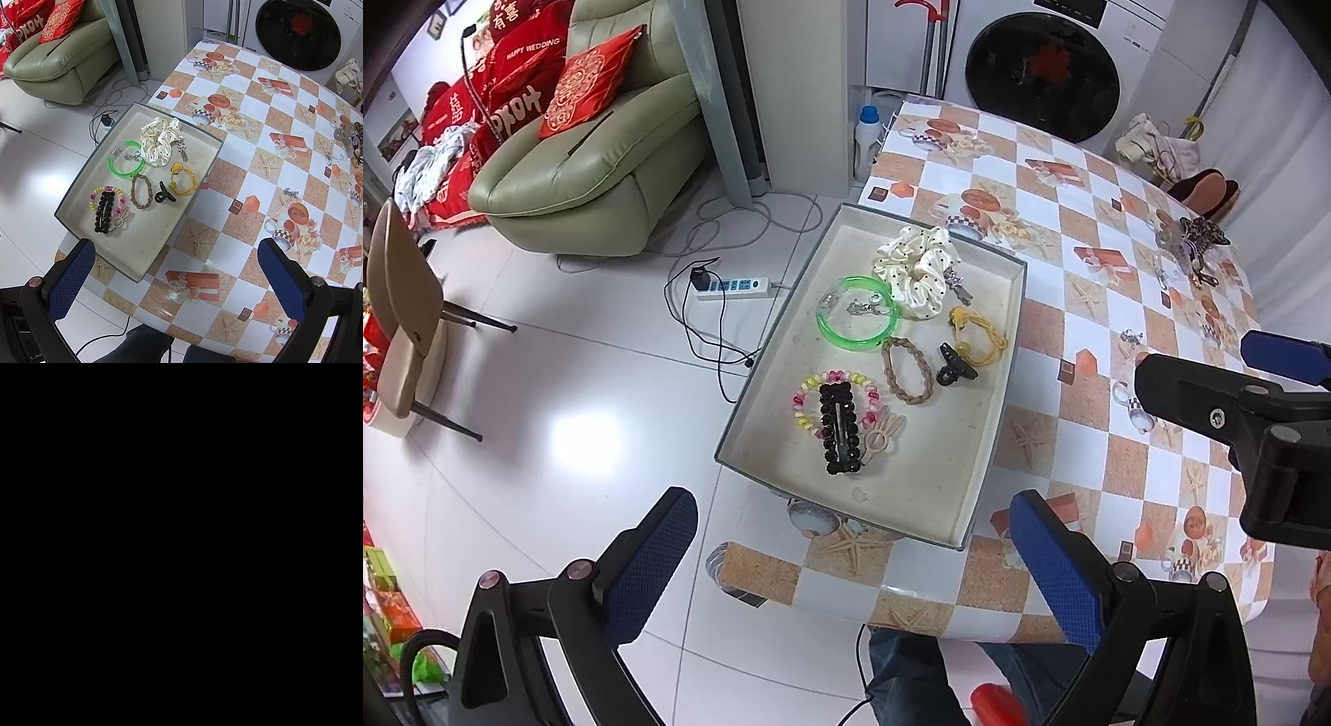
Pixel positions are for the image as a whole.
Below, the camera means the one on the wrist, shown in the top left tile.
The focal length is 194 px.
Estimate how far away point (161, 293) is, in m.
0.305
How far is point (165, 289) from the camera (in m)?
0.308
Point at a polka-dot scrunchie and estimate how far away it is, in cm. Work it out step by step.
Pixel: (161, 142)
Edges: (162, 120), (162, 167)
Size in the image = 167 - 120 = 47 px
Real size ≈ 8.9 cm
Distance from the camera = focal length * real size / size in the image = 194 * 8.9 / 47 = 36.7 cm
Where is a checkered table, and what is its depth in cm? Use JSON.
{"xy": [244, 166], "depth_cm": 36.3}
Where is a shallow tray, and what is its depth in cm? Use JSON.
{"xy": [81, 187], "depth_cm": 36.8}
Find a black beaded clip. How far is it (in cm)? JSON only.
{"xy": [103, 211], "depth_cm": 33.9}
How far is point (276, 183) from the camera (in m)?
0.348
